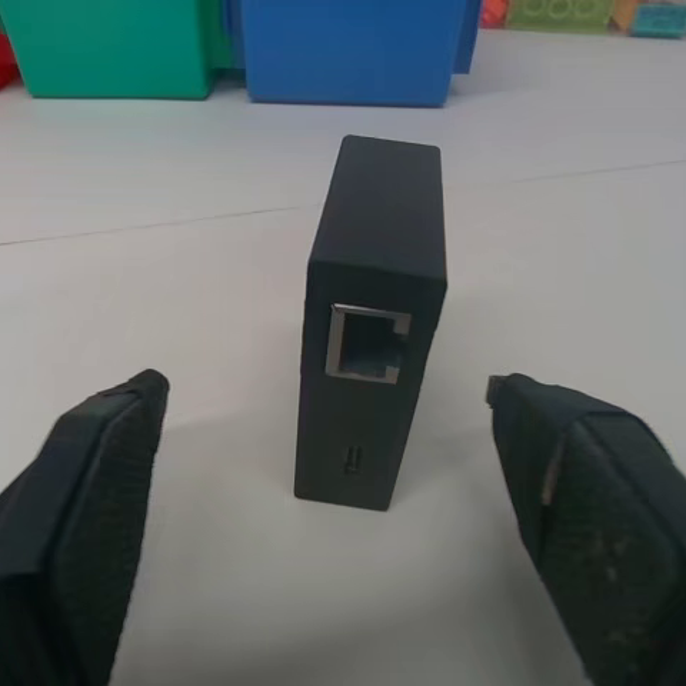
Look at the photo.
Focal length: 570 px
1. Estimate the actual length of the small black box.
3.1 inches
2. Could you tell me the width of the small black box?
0.8 inches
3. what is distance of the small black box to the camera
3.3 inches
